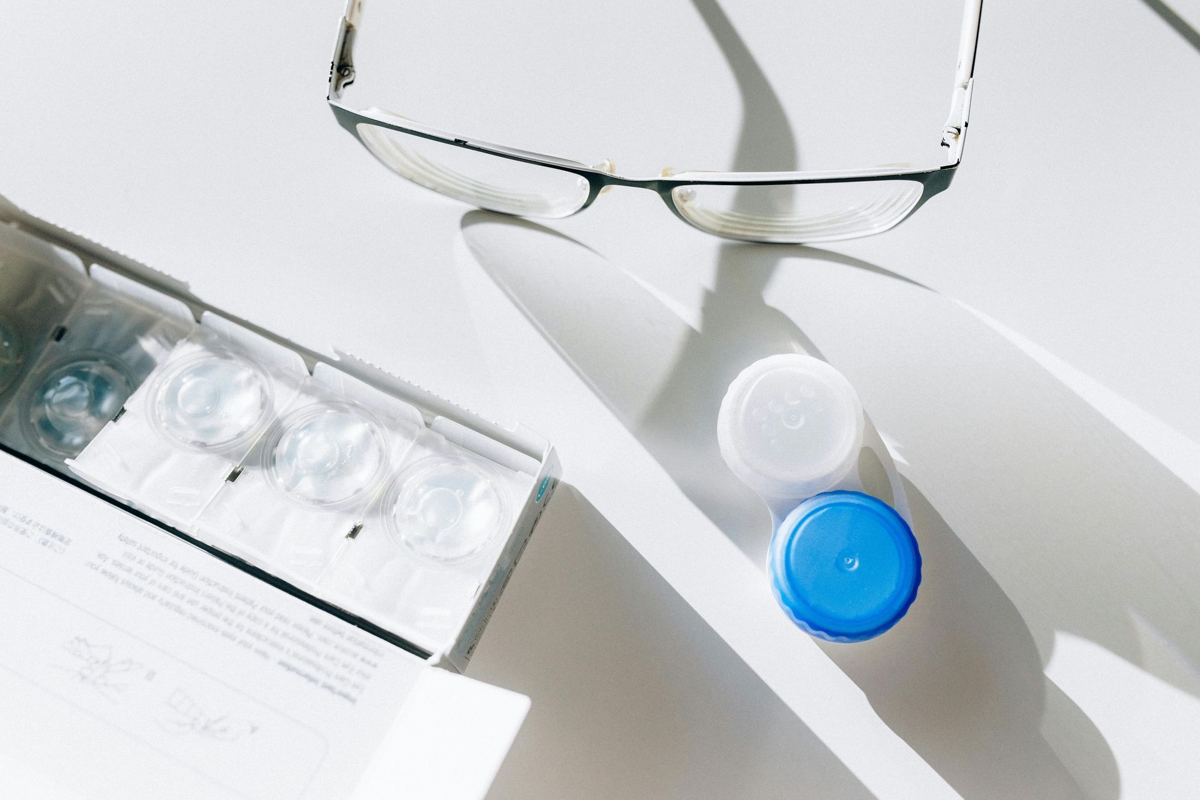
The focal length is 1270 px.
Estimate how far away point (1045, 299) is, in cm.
25.0
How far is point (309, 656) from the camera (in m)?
0.215
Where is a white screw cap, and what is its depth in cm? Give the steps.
Location: (790, 426)
Opposite edges: (717, 433), (863, 420)
Size in pixels = sqrt((863 - 717)^2 + (433 - 420)^2) = 147 px
Physical size ≈ 2.7 cm
Depth = focal length * physical size / size in pixels = 1270 * 2.7 / 147 = 23.3 cm
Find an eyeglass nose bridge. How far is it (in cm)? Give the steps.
Location: (614, 180)
Opposite edges: (580, 175), (679, 185)
Size in pixels = sqrt((679 - 580)^2 + (185 - 175)^2) = 100 px
Physical size ≈ 1.9 cm
Depth = focal length * physical size / size in pixels = 1270 * 1.9 / 100 = 24.1 cm
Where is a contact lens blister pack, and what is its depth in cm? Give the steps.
Location: (194, 420)
Opposite edges: (112, 494), (275, 343)
Size in pixels = sqrt((275 - 112)^2 + (494 - 343)^2) = 222 px
Physical size ≈ 4.1 cm
Depth = focal length * physical size / size in pixels = 1270 * 4.1 / 222 = 23.5 cm
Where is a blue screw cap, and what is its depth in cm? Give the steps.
Location: (844, 566)
Opposite edges: (780, 524), (907, 608)
Size in pixels = sqrt((907 - 780)^2 + (608 - 524)^2) = 152 px
Physical size ≈ 2.7 cm
Depth = focal length * physical size / size in pixels = 1270 * 2.7 / 152 = 22.6 cm
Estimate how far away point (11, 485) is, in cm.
22.2
